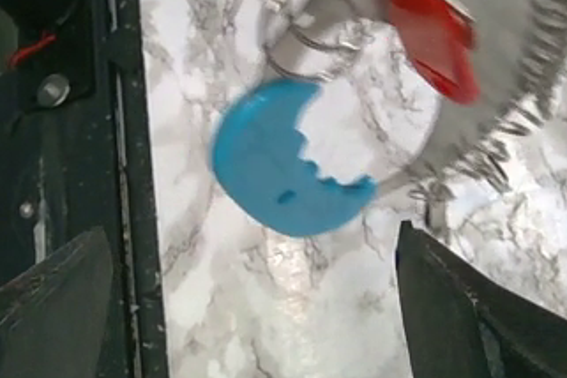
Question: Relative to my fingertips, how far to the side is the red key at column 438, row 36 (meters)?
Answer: Right by 0.041 m

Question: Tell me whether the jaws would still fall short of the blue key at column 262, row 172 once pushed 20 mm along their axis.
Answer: Yes

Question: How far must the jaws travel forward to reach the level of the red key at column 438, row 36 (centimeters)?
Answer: 3.8 cm

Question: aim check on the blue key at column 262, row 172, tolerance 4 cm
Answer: Yes

